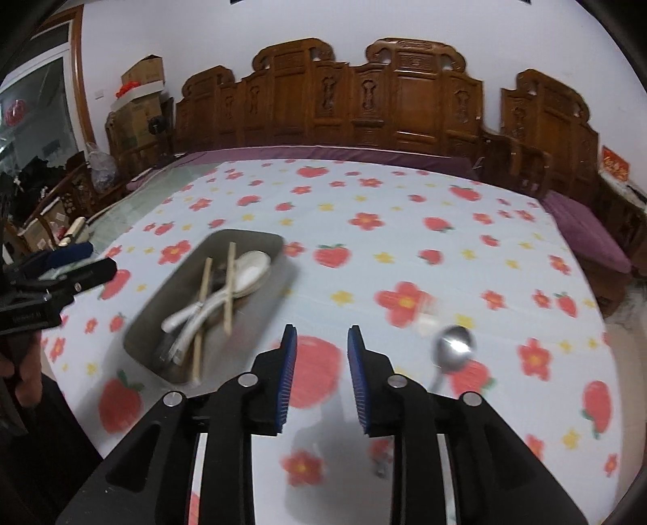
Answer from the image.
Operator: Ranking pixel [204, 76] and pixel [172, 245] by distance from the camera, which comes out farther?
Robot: pixel [204, 76]
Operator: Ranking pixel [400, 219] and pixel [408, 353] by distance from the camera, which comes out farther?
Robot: pixel [400, 219]
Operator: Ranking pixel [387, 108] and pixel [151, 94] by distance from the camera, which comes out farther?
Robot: pixel [151, 94]
